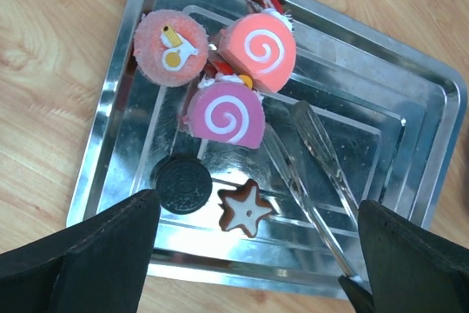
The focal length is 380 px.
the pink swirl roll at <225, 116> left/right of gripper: Left
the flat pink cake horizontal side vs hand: Left
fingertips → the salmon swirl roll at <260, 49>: 16.6 centimetres
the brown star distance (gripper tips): 17.8 centimetres
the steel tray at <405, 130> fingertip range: 28.7 centimetres
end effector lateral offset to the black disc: Left: 6.2 centimetres
